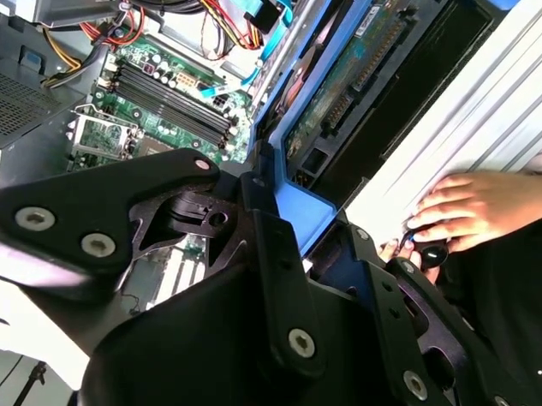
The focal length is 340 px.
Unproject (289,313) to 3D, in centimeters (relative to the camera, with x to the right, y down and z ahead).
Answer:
(0.4, 2.3, 7.1)

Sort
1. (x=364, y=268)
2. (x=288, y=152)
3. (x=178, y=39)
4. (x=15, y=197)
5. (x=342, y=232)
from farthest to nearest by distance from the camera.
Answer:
(x=178, y=39) → (x=288, y=152) → (x=342, y=232) → (x=364, y=268) → (x=15, y=197)

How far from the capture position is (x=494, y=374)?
87 mm

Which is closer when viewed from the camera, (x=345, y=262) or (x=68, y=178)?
(x=68, y=178)

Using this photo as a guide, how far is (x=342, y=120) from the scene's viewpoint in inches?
5.09

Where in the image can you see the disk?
(356, 68)

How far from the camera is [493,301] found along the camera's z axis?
2.041ft

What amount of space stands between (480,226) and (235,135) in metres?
0.32

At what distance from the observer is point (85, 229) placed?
0.223ft

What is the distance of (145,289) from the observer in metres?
0.41

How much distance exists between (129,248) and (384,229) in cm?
47.9

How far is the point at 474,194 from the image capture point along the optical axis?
0.43 metres

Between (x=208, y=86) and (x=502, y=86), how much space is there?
13.39 inches

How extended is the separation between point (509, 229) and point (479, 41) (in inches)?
15.86

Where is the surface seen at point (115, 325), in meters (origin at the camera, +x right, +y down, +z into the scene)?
(-0.031, 0.024, 0.067)

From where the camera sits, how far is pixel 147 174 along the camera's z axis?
0.302 ft

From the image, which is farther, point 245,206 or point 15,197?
point 245,206

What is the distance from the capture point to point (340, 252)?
0.413ft
